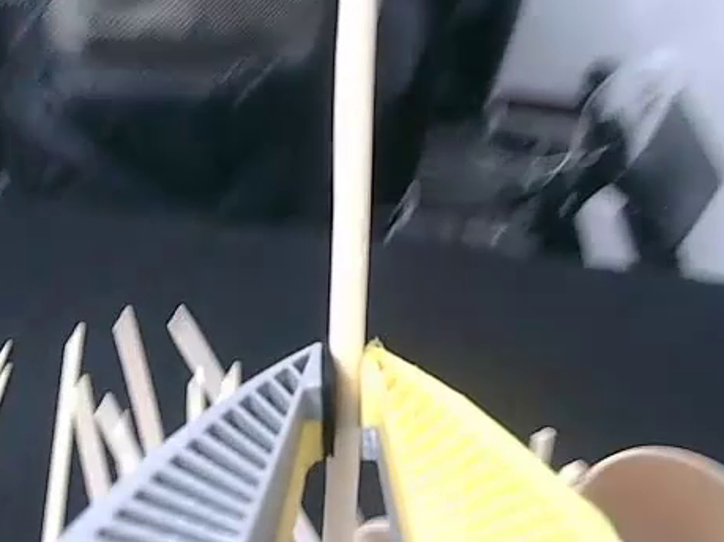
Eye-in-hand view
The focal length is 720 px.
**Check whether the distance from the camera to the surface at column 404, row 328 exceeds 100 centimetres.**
no

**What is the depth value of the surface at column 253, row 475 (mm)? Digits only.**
94

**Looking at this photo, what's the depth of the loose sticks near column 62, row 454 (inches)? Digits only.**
16.5

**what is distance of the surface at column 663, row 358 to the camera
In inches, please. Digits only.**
20.7

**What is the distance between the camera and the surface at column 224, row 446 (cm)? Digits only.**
10.1

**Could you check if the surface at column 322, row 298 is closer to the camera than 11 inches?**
no

